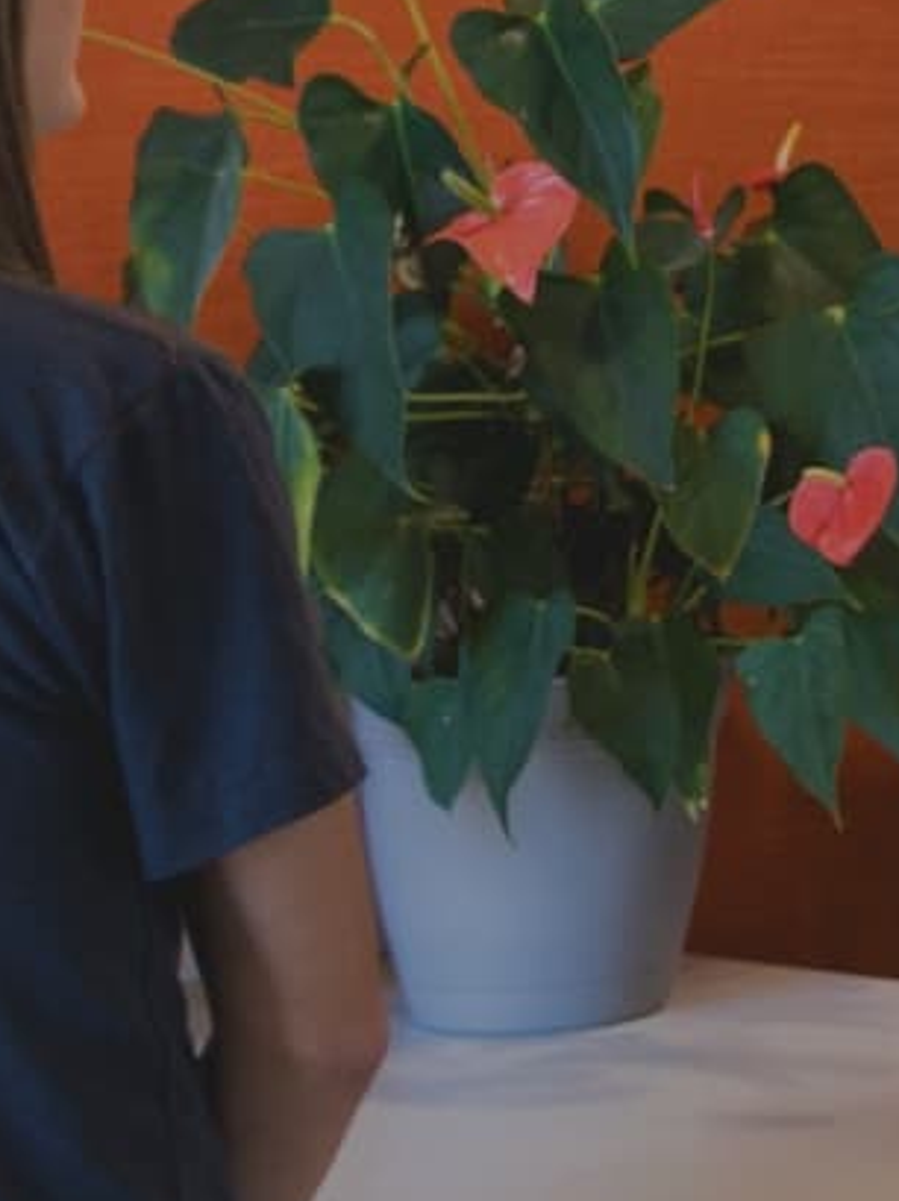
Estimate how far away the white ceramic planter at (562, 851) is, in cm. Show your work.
Edges: (367, 851), (705, 851)
True span ≈ 20.2 cm
Apparent span = 705 - 367 = 338 px
Focal length ≈ 4240 px
Depth = focal length * true span / apparent span = 4240 * 20.2 / 338 = 253.4 cm
